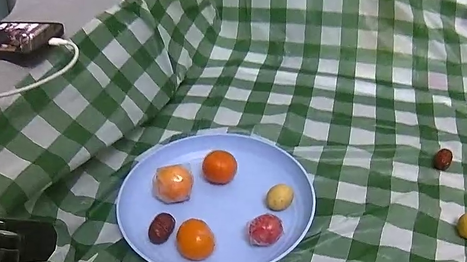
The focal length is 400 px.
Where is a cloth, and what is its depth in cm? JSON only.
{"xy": [369, 5], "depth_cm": 58.9}
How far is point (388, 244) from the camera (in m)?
0.374
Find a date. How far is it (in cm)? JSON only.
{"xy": [162, 226], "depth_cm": 38.4}
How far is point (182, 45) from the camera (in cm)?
60.6
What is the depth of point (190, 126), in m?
0.523
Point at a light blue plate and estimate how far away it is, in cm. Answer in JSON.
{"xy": [227, 206], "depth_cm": 41.6}
